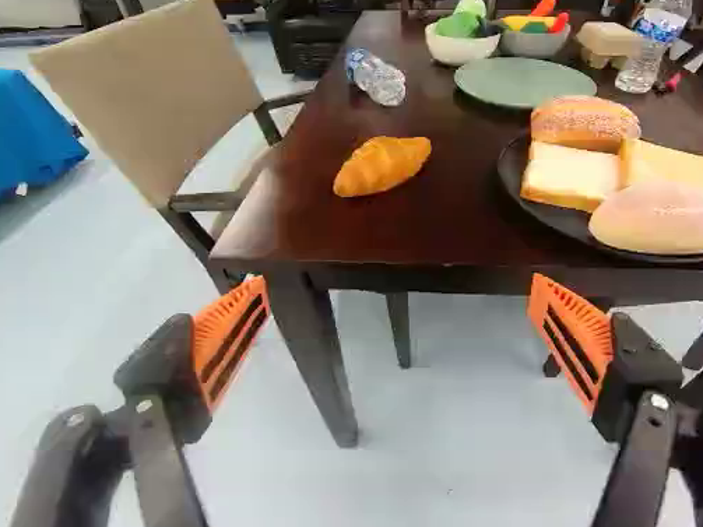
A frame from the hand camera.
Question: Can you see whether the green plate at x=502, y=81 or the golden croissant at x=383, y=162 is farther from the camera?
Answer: the green plate

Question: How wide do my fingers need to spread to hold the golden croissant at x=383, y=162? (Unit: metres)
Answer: approximately 0.062 metres

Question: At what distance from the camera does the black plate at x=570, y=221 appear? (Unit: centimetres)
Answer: approximately 34.3 centimetres

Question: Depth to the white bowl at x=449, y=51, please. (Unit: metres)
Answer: approximately 0.699 metres

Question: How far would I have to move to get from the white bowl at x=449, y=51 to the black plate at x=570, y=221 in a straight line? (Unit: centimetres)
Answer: approximately 50.6 centimetres

